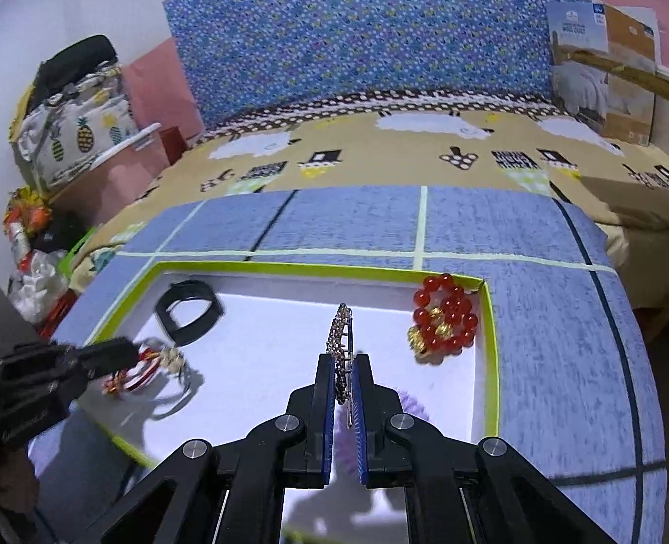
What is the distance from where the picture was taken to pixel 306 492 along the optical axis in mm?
119

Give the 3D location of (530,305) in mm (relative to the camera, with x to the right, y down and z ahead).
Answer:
(135, 21, 174)

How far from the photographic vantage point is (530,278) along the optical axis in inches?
7.54

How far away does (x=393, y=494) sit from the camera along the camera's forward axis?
4.38 inches

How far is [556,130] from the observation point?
664 mm

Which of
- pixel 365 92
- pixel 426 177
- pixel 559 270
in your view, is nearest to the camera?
pixel 559 270

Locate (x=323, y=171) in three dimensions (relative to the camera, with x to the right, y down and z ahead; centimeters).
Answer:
(-2.2, -20.3, 58.3)

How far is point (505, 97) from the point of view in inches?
37.26

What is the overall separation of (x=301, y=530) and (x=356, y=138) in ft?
2.585

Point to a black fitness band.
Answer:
[190, 310]

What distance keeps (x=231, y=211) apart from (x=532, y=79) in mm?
1355

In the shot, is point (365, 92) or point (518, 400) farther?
point (365, 92)

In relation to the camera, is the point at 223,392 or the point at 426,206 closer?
the point at 223,392

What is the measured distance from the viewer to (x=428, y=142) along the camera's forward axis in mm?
636

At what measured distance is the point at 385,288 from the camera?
190 millimetres

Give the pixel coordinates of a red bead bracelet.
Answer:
(445, 317)

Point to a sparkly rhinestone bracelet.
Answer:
(340, 332)

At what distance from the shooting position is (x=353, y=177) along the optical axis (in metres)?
0.535

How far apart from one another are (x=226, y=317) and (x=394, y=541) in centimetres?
19.1

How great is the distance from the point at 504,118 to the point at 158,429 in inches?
43.19
